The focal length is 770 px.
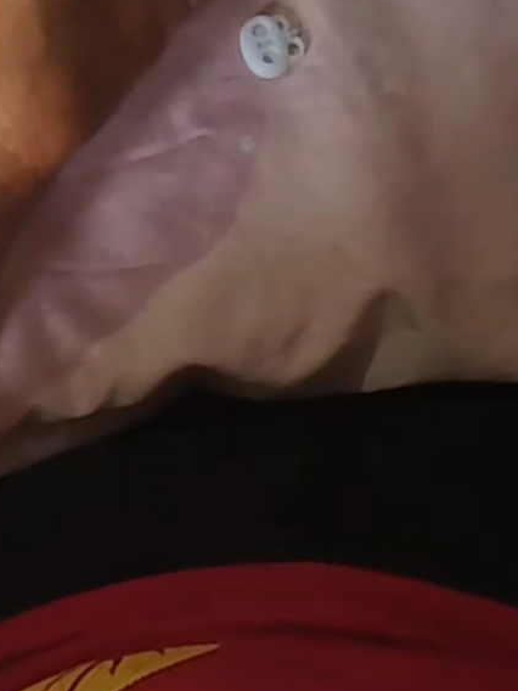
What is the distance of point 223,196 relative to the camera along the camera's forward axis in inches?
10.41

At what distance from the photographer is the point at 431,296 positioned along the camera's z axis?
256mm

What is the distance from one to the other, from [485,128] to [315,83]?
0.196 ft

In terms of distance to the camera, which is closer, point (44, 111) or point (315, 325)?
point (44, 111)

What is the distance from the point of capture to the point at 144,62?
0.709 feet

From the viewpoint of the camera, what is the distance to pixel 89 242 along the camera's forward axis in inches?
10.35

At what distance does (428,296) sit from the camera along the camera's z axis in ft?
0.840

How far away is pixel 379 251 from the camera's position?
256 millimetres

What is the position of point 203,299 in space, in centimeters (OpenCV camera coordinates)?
(-1.9, -1.6, 25.9)

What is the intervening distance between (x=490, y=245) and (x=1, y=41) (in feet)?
0.547

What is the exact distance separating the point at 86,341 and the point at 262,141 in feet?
0.303

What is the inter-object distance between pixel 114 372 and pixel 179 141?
0.276 feet

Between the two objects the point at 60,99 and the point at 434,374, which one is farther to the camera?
the point at 434,374

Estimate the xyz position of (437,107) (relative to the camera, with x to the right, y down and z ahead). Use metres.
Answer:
(0.061, -0.082, 0.262)

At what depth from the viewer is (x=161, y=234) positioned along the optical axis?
265 mm

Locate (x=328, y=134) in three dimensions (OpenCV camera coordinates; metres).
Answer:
(0.024, -0.072, 0.259)

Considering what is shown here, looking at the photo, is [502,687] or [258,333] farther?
[258,333]

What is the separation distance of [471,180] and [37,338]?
15.7cm

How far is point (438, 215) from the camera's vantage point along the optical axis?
25.9 cm

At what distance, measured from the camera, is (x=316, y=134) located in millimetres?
260

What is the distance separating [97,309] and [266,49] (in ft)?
0.356
